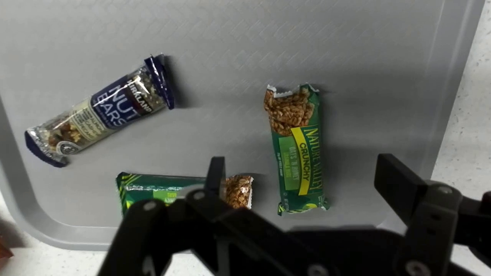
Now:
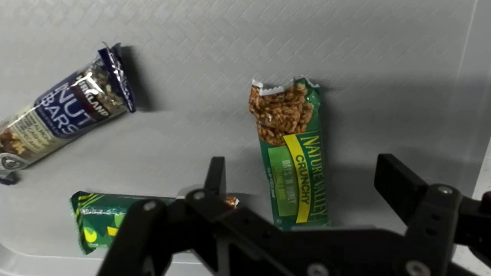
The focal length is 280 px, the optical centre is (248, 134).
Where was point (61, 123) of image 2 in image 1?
[113, 117]
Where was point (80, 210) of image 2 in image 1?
[124, 187]
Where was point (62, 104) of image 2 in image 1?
[115, 102]
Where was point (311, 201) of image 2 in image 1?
[311, 178]
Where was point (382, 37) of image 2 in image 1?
[368, 52]
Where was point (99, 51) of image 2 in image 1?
[145, 60]
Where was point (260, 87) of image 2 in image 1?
[274, 91]
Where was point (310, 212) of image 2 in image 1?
[310, 187]
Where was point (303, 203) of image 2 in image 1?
[304, 180]
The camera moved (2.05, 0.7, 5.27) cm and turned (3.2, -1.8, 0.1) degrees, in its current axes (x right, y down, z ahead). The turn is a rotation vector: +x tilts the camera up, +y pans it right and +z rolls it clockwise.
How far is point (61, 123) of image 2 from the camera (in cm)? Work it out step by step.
Match in image 1: (113, 117)
Lens distortion: small
With the camera's turn undone = (113, 117) rotated by (-3.2, 1.8, -0.1) degrees = (124, 133)
Disparity in x = 124 - 61 = 63 px
Pixels from centre = 124 - 248 = -124 px
Depth = (focal length * move right - pixels from centre * move ahead) / disparity = (280 * 2.05 - (-124) * 5.27) / 63 = (574 - (-653.48)) / 63 = 1227.48 / 63 = 19.5 cm
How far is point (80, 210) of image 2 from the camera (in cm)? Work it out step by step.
Match in image 1: (124, 187)
Lens distortion: small
With the camera's turn undone = (124, 187) rotated by (-3.2, 1.8, -0.1) degrees = (133, 203)
Disparity in x = 133 - 80 = 53 px
Pixels from centre = 133 - 248 = -115 px
Depth = (focal length * move right - pixels from centre * move ahead) / disparity = (280 * 2.05 - (-115) * 5.27) / 53 = (574 - (-606.05)) / 53 = 1180.05 / 53 = 22.3 cm
